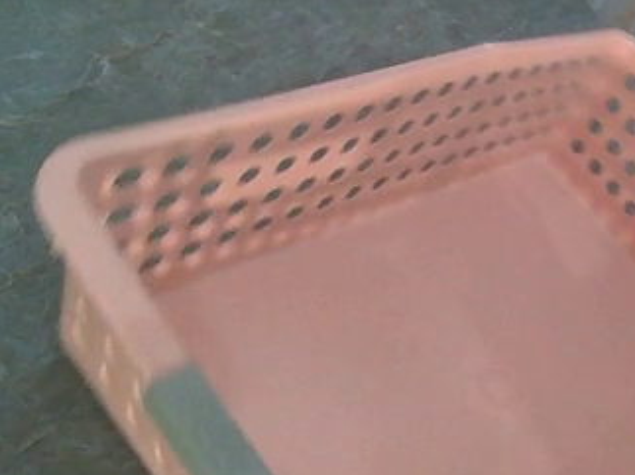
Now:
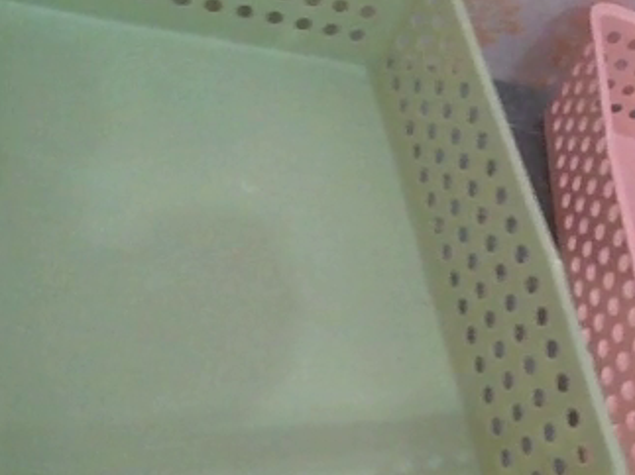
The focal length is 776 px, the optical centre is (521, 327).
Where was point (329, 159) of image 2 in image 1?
out of view
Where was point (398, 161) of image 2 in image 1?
out of view
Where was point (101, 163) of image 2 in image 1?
out of view
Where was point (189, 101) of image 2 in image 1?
out of view
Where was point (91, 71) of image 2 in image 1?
out of view
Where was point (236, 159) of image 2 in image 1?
out of view
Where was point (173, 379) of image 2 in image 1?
out of view
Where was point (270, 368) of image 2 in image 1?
out of view
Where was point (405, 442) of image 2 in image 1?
out of view
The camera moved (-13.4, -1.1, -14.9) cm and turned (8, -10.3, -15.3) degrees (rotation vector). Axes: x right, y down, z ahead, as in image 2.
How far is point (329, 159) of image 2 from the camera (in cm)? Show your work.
Match in image 1: out of view, so can't triangulate
Depth by eye ≈ 38.4 cm
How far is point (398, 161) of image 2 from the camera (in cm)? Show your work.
Match in image 1: out of view, so can't triangulate
Depth by eye ≈ 40.2 cm
